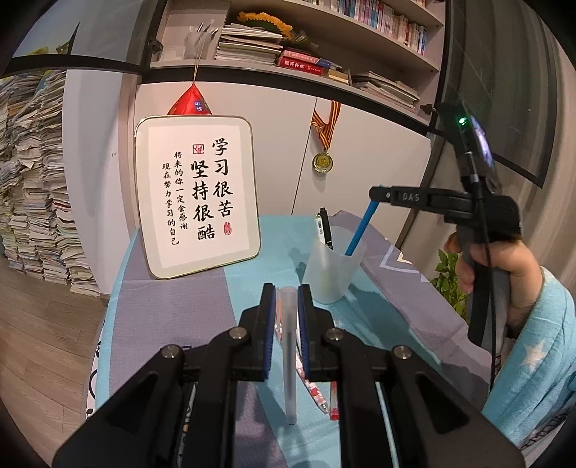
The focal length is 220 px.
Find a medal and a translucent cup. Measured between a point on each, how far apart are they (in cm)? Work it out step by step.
Medal: pixel (323, 163), depth ≈ 64.8 cm
Translucent cup: pixel (328, 273), depth ≈ 29.1 cm
Difference in the image plane ≈ 27.8 cm
Depth difference = 64.8 - 29.1 = 35.7 cm
Total distance = sqrt(difference in the image plane^2 + depth difference^2) = sqrt(27.8^2 + 35.7^2) = 45.2 cm
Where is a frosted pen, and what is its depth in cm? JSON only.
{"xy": [288, 329], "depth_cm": 13.2}
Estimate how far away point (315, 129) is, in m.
0.593
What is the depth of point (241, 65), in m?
0.460
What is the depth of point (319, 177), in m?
0.691
